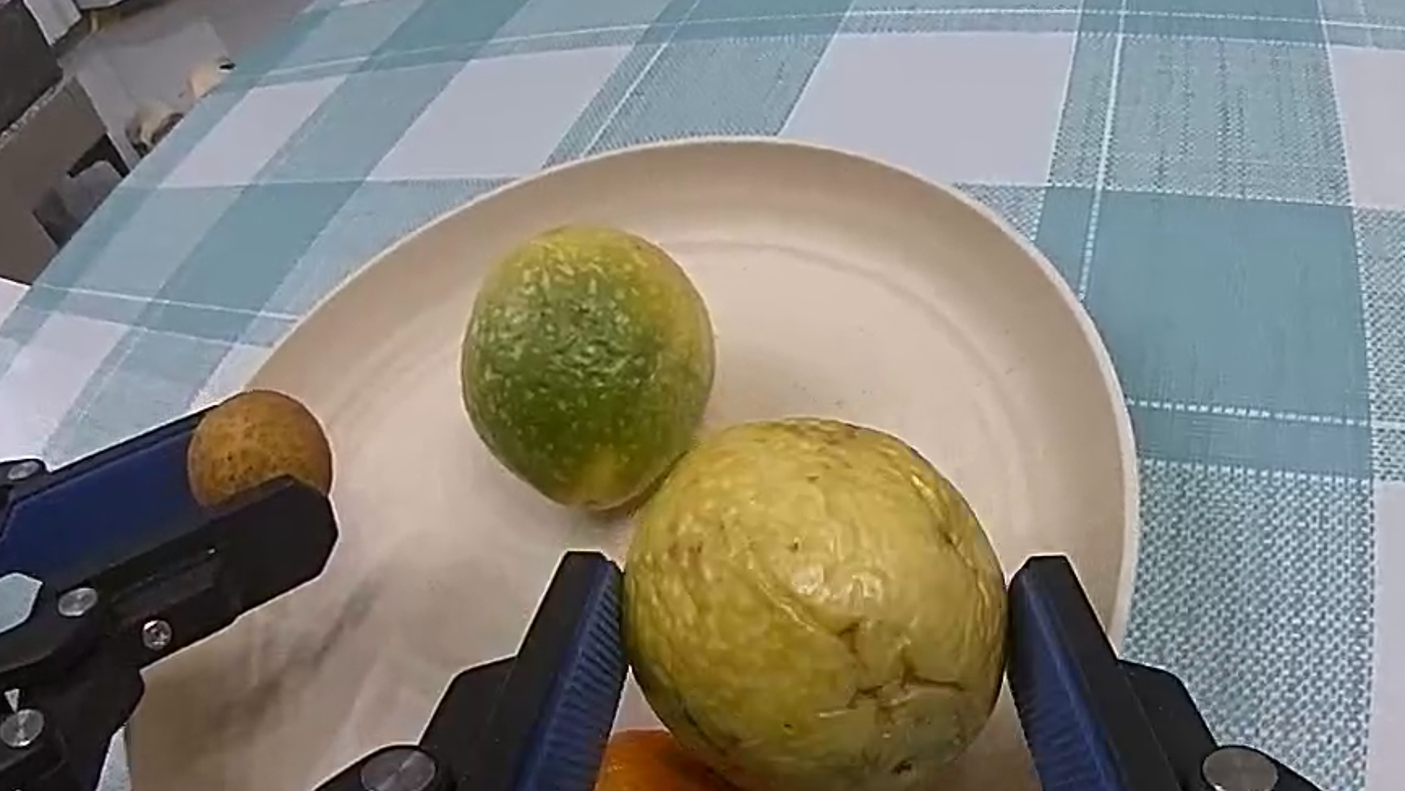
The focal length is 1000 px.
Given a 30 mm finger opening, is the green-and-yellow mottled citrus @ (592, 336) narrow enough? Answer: Nope
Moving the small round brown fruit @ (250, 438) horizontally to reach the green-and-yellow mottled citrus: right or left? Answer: Right
